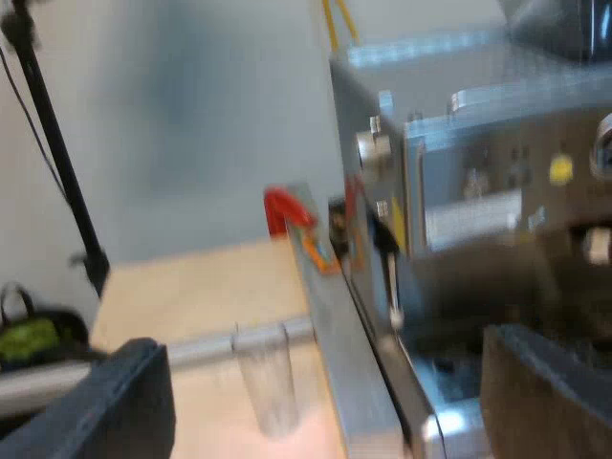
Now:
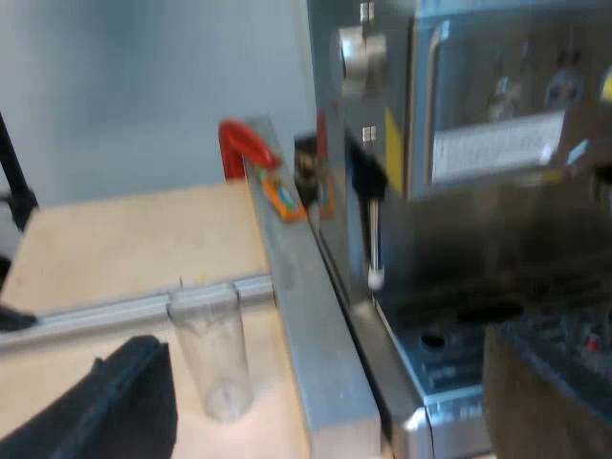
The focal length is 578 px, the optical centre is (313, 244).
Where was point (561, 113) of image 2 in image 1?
[519, 191]
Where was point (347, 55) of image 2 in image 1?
[363, 153]
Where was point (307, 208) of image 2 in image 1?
[340, 260]
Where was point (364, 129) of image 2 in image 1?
[378, 203]
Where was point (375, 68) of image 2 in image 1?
[383, 163]
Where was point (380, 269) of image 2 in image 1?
[399, 311]
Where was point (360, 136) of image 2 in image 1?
[375, 208]
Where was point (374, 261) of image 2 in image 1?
[394, 305]
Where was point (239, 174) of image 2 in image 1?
[282, 231]
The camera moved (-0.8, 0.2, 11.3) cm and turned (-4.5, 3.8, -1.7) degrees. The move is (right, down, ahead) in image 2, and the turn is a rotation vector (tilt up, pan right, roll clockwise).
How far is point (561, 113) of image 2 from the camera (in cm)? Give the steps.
Same point in image 1: (519, 191)
Lens distortion: small
Corrected for the turn = (519, 191) rotated by (4.5, -3.8, 1.7) degrees = (481, 152)
Parallax in x = 481 - 561 = -80 px
Pixels from centre = 481 - 313 = 168 px
Depth = (focal length * move right - pixels from centre * move ahead) / parallax = (578 * (-0.8) - 168 * 11.3) / (-80) = (-462.4 - 1898.4) / (-80) = -2360.8 / (-80) = 29.5 cm
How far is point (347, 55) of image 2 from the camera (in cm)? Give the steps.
Same point in image 1: (363, 153)
Lens distortion: small
Corrected for the turn = (363, 153) rotated by (4.5, -3.8, 1.7) degrees = (328, 107)
Parallax in y = 107 - 55 = 52 px
Pixels from centre = 107 - 244 = -137 px
Depth = (focal length * move down - pixels from centre * move ahead) / parallax = (578 * 0.2 - (-137) * 11.3) / 52 = (115.6 - (-1548.1)) / 52 = 1663.7 / 52 = 32.0 cm
